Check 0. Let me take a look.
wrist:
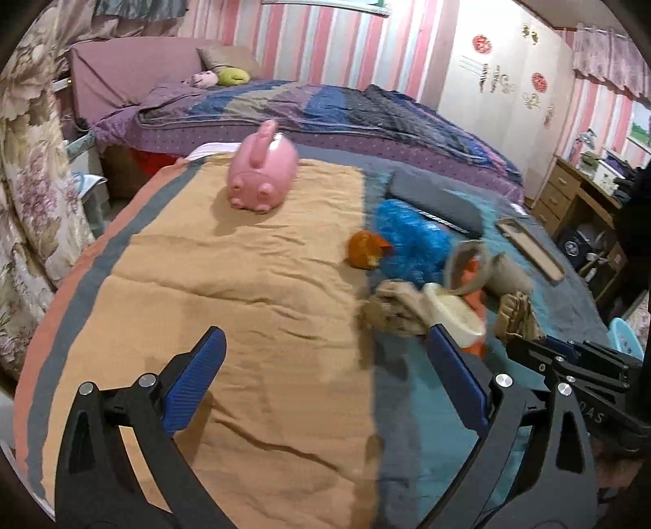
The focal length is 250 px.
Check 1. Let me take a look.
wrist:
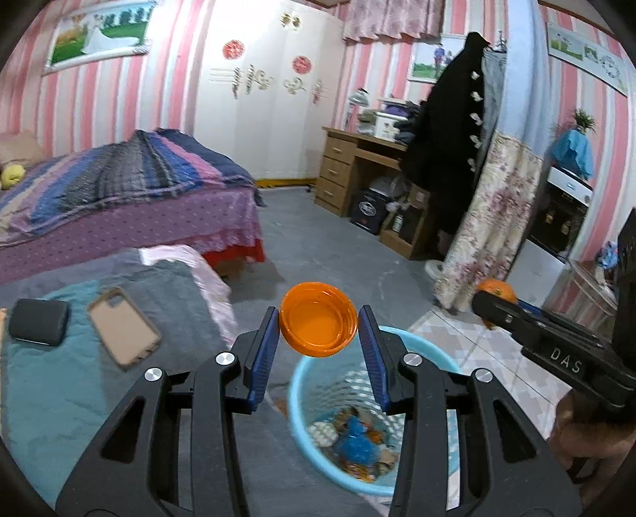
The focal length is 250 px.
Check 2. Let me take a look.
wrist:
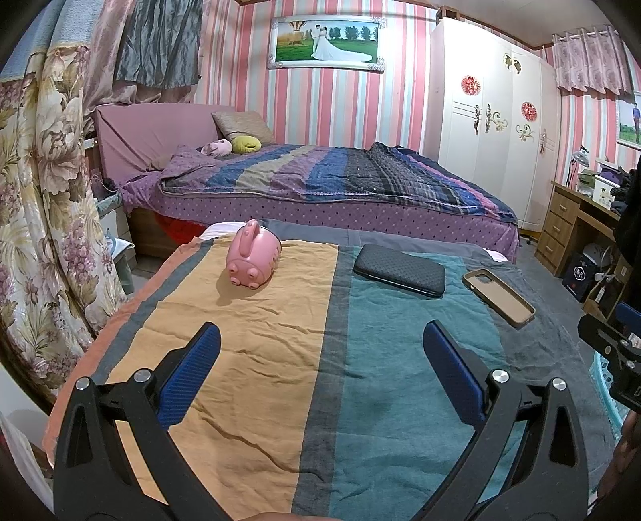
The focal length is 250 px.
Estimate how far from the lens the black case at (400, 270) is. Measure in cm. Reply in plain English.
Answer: Looks like 38.5 cm.
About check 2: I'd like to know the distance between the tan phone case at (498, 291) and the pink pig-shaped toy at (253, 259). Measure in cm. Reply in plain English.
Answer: About 41.2 cm.
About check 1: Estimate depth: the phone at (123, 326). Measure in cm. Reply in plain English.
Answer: Roughly 24.7 cm.
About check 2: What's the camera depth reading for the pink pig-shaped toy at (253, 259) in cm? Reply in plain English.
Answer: The pink pig-shaped toy at (253, 259) sits about 33.2 cm away.
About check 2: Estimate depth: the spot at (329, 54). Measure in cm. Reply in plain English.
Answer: Around 211.7 cm.
